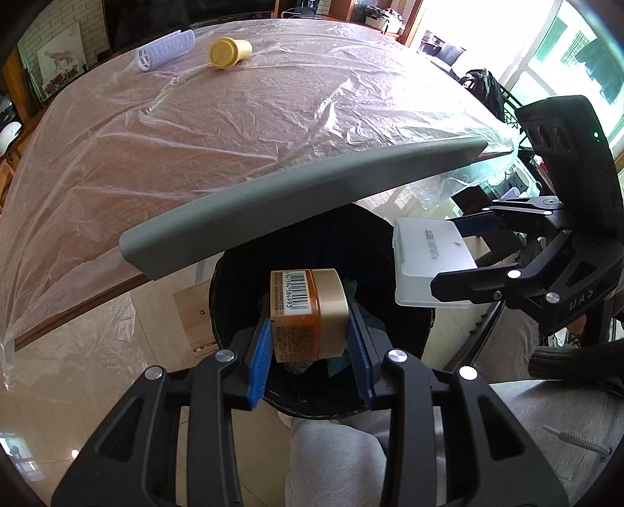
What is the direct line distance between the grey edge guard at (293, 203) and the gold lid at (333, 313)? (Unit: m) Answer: Just about 0.058m.
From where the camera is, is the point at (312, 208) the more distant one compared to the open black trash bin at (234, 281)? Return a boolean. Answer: False
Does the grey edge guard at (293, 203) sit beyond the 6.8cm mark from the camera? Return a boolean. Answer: True
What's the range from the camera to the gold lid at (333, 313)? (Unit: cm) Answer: The camera is 11.0cm from the gold lid at (333, 313).
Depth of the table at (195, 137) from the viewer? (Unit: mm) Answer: Approximately 134mm.
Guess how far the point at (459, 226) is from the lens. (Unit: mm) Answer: 176mm or so.
